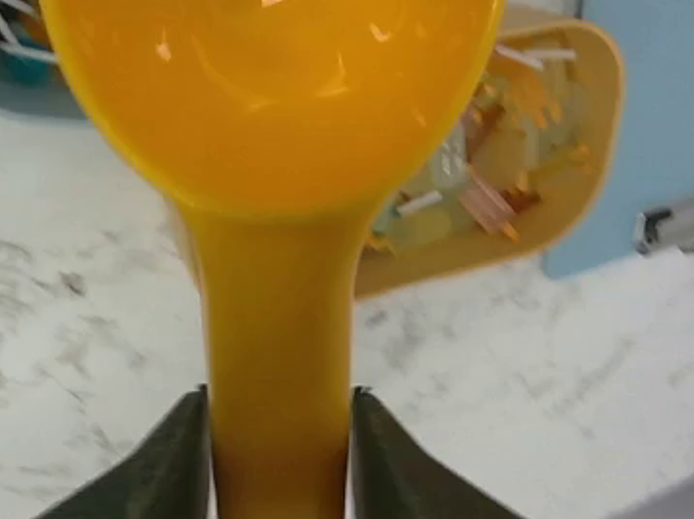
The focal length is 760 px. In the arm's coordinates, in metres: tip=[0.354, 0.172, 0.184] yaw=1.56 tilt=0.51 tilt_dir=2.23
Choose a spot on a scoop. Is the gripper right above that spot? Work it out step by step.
Scoop: pixel (270, 10)
Spot straight below the gripper: (98, 143)
Gap right in the image ≈ -0.009 m, after correcting for the viewing angle (in raw pixels, the point is right of the landing spot)
Gap up in the image ≈ 0.079 m
Image right, in the arm's axes = (cos(yaw), sin(yaw)) = (cos(1.56), sin(1.56)) = (0.011, 1.000)
Image up, in the arm's axes = (-sin(yaw), cos(yaw)) = (-1.000, 0.011)
Move = gap right × image right + gap up × image up = -0.009 × (0.011, 1.000) + 0.079 × (-1.000, 0.011) = (-0.079, -0.008) m
New position = tip + move = (0.354, 0.172) + (-0.079, -0.008) = (0.275, 0.164) m
Distance to move = √((-0.079)² + (-0.008)²) = 0.079 m
Lined up (within 0.02 m)? 0.079 ≥ 0.02, so no
